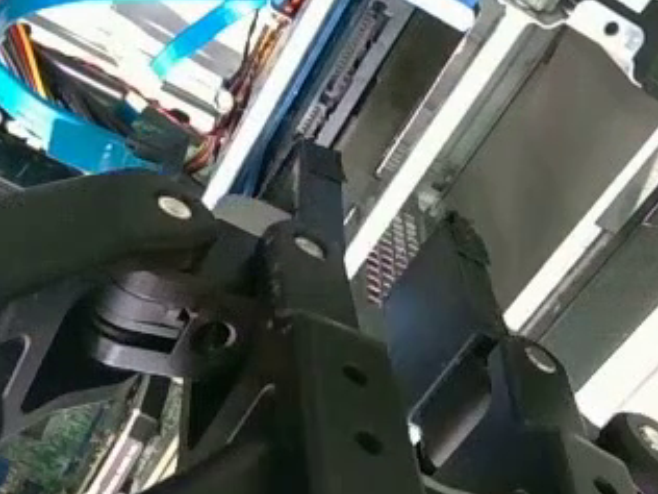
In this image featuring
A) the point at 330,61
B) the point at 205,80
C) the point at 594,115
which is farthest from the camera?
the point at 205,80

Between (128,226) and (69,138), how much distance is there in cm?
6.7

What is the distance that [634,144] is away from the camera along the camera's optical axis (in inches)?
7.73

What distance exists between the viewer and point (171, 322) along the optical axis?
4.10 inches

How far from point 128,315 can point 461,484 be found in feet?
0.167

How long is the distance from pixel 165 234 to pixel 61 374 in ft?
0.069

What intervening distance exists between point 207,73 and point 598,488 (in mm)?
283

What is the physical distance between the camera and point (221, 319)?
10.7cm

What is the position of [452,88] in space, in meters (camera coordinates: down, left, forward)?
(-0.037, -0.029, 0.193)

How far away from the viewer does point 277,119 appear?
20.8 centimetres

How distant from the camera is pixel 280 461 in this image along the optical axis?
0.080 meters

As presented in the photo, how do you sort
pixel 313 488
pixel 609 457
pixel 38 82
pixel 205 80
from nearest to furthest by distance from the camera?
pixel 313 488, pixel 609 457, pixel 38 82, pixel 205 80

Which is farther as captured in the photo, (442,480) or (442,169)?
(442,169)

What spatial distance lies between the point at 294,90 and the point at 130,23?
16.5cm

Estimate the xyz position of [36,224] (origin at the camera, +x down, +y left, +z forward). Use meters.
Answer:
(-0.003, 0.033, 0.093)

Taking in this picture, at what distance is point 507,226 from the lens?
28.9 cm

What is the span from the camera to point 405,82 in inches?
7.60

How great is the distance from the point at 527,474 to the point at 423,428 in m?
0.028

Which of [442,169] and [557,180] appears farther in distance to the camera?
[442,169]

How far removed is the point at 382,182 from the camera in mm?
206

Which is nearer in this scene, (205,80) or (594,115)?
(594,115)

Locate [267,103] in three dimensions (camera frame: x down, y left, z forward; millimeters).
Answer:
(-35, 15, 203)

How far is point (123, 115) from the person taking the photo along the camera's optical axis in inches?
11.71
